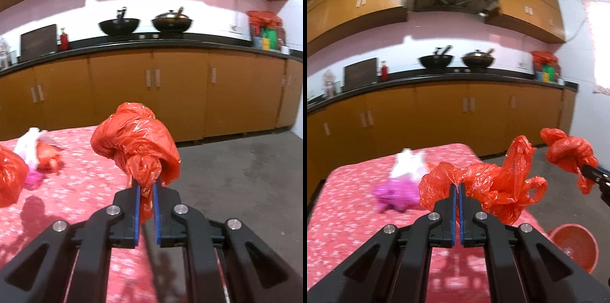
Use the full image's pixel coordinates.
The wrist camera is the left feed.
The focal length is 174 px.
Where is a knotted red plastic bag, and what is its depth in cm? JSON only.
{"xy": [137, 141], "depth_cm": 12.3}
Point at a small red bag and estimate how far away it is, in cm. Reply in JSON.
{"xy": [49, 157], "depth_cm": 33.6}
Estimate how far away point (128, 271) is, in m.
0.175
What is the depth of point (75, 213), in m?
0.262
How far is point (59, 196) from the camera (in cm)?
29.3
